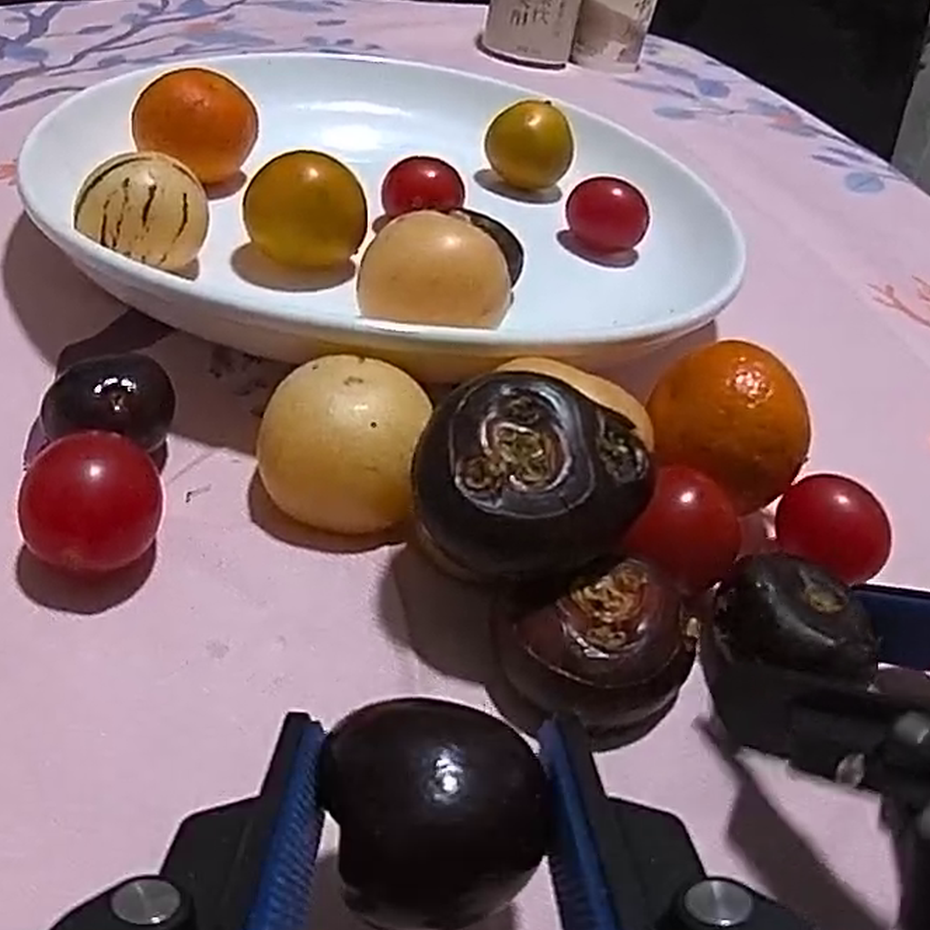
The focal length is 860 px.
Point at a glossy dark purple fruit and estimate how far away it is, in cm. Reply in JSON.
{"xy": [436, 797], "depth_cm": 10.3}
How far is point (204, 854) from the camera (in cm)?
8.9
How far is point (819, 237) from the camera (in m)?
0.40
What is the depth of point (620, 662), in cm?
15.9
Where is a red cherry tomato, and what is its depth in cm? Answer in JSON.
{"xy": [93, 487], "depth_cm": 16.2}
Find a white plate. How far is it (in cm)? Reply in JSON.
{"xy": [358, 107], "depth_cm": 37.0}
